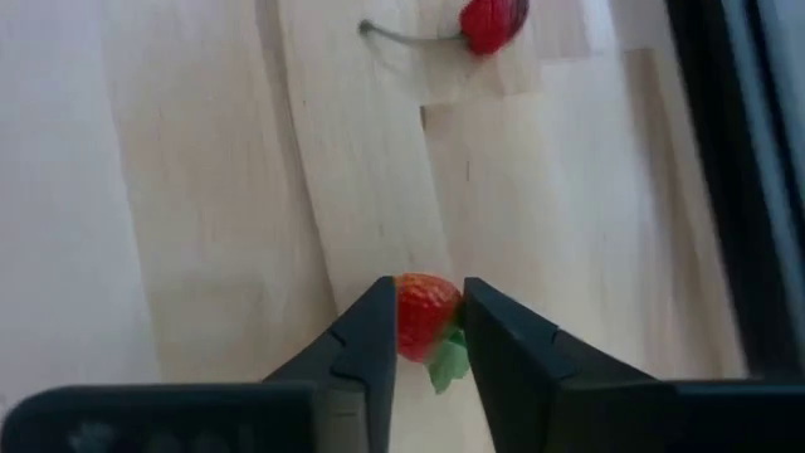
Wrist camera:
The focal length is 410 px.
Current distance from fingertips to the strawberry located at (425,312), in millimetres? ~7 millimetres.
